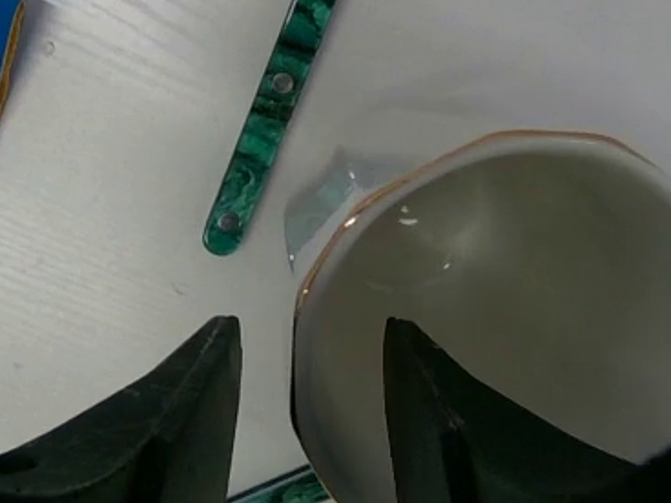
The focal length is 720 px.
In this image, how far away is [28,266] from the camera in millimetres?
224

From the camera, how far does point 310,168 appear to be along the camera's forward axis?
0.226 meters

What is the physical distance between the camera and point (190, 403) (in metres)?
0.096

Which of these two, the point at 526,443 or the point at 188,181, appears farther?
the point at 188,181

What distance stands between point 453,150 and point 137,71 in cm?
10.1

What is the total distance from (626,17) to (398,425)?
166mm

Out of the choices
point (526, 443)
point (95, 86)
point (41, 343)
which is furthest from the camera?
point (41, 343)

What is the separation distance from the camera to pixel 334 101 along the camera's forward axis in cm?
22.1

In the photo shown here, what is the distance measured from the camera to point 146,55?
0.690 ft

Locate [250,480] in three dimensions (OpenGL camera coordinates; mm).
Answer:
(-30, -81, -256)

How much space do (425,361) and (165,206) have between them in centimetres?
13.4

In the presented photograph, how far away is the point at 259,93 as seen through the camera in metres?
0.213

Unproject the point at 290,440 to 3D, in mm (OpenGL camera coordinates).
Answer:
(-16, -66, -254)

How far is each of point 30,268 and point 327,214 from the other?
0.315 ft

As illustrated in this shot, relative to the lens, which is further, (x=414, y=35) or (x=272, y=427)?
(x=272, y=427)

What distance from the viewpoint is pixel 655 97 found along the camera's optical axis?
0.768 ft

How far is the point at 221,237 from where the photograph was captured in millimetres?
226

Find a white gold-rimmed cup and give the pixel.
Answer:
[535,288]
